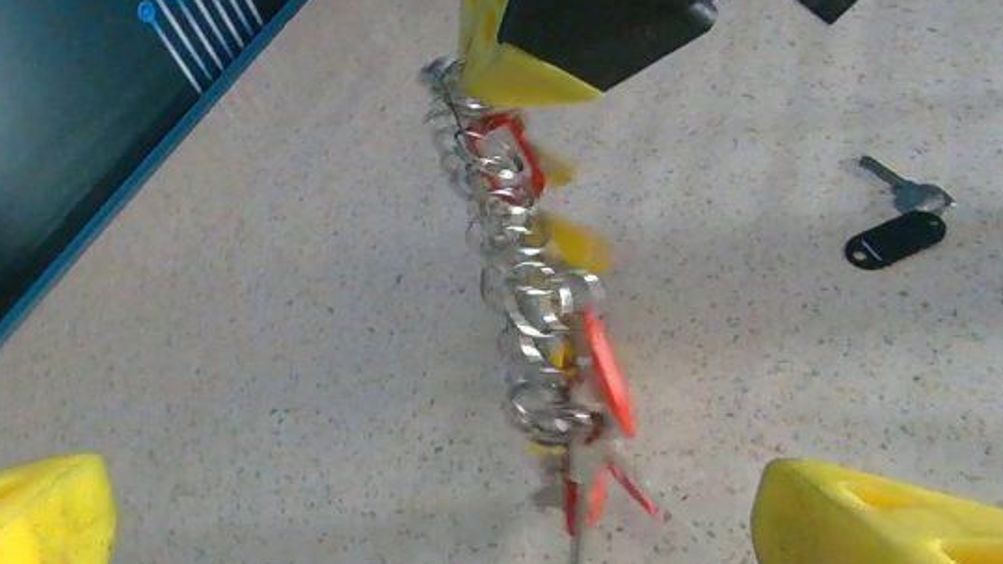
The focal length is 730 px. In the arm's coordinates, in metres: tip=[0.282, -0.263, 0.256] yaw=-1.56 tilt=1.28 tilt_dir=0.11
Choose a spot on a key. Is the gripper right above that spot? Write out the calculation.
Key: pixel (910, 194)
Where the gripper would land: below the picture
Error right in the picture ≈ 0.192 m
Error up in the picture ≈ 0.246 m
Picture right, in the arm's axes = (cos(yaw), sin(yaw)) = (cos(-1.56), sin(-1.56)) = (0.011, -1.000)
Picture up, in the arm's axes = (-sin(yaw), cos(yaw)) = (1.000, 0.011)
Move = error right * picture right + error up * picture up = 0.192 * (0.011, -1.000) + 0.246 * (1.000, 0.011) = (0.248, -0.189) m
Goal = tip + move = (0.282, -0.263) + (0.248, -0.189) = (0.530, -0.452) m
Distance to move = sqrt(0.248^2 + (-0.189)^2) = 0.312 m
Lined up (within 0.02 m)? 0.312 >= 0.02, so no
